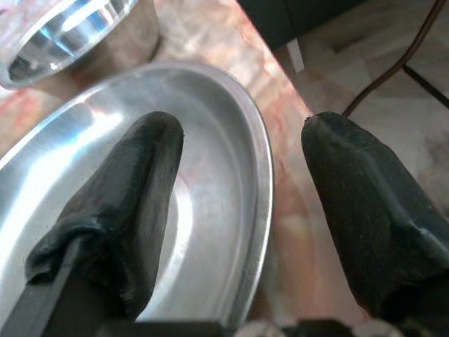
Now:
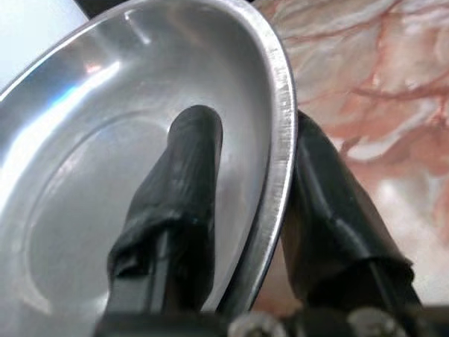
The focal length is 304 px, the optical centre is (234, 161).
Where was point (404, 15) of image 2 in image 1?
out of view
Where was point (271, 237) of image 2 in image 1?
moved
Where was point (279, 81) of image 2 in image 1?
moved
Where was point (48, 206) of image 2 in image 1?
out of view
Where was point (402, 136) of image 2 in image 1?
out of view
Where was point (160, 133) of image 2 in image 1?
out of view
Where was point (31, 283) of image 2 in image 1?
out of view
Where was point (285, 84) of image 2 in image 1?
moved
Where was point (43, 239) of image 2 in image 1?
out of view
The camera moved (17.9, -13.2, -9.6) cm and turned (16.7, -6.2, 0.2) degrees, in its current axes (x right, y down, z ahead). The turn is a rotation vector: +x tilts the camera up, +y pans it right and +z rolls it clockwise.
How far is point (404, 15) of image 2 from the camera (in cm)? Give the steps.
Same point in image 1: out of view, so can't triangulate
Depth by eye ~ 32.9 cm
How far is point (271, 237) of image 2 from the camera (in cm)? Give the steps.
Same point in image 1: it moved, so can't triangulate
Depth by eye ~ 6.3 cm
